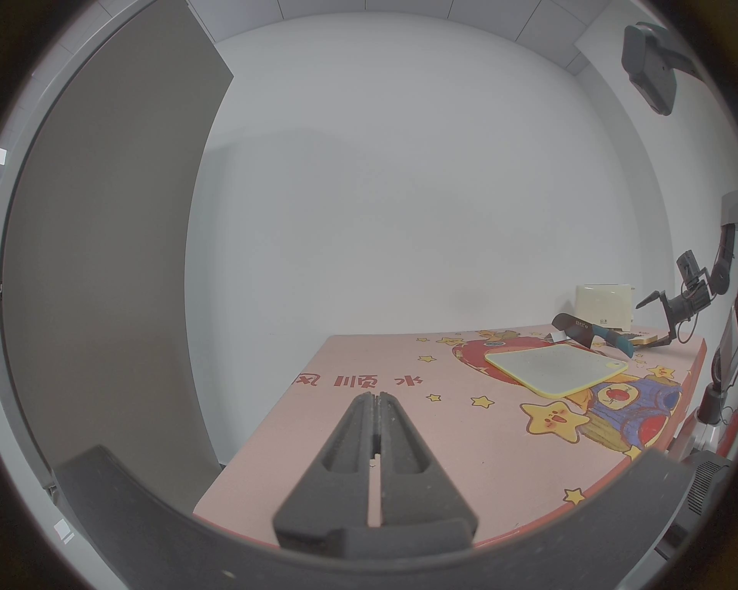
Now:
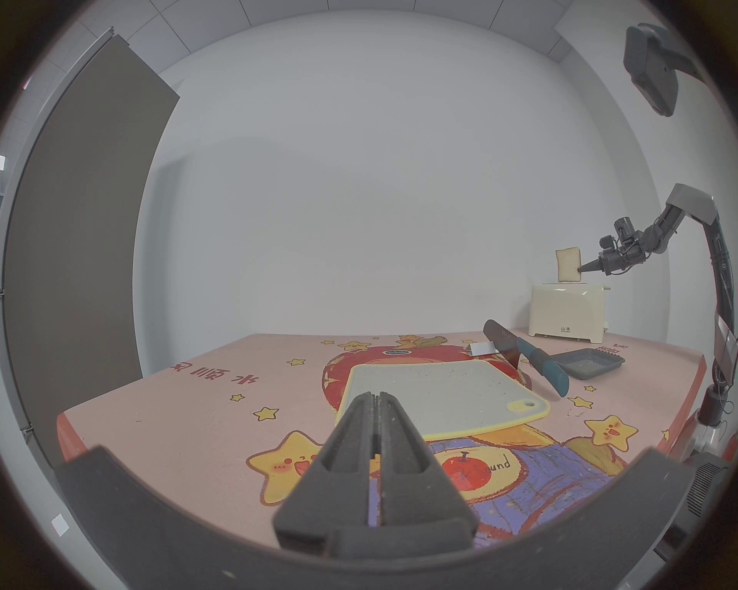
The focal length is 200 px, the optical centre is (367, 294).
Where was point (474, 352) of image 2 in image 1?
[554, 339]
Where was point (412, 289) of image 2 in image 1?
[484, 289]
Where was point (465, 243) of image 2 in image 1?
[523, 248]
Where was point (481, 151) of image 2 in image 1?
[529, 166]
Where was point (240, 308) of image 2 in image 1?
[314, 309]
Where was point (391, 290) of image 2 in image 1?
[468, 290]
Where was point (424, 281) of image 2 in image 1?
[493, 282]
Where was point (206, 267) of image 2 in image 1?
[270, 264]
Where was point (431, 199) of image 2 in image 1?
[495, 208]
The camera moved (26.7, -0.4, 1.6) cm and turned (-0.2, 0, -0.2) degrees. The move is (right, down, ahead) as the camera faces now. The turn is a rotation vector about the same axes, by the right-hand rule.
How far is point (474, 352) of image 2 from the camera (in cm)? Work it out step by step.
Match in image 1: (554, 339)
Lens distortion: too large to triangulate
Depth ≈ 38.6 cm
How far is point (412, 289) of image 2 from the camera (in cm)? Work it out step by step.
Match in image 1: (484, 289)
Lens distortion: too large to triangulate
Depth ≈ 61.7 cm
